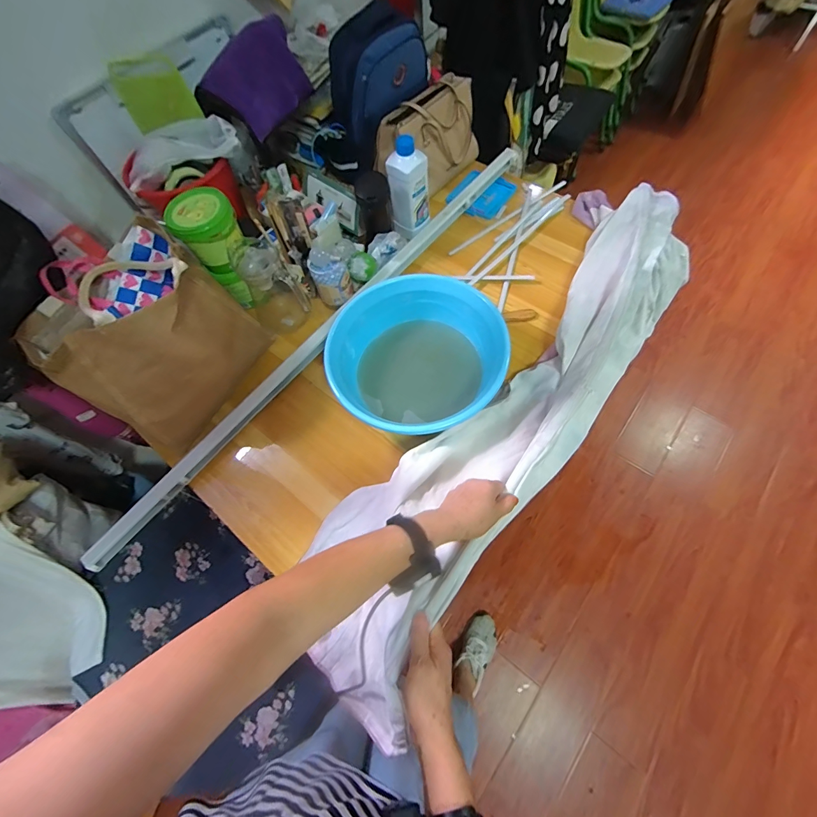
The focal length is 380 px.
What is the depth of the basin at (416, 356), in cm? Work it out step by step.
Opposite edges: (323, 354), (510, 354)
Real span ≈ 38.6 cm
Span in pixels = 510 − 323 = 187 px
Distance = focal length × real span ÷ span in pixels = 380 × 38.6 ÷ 187 = 78.4 cm
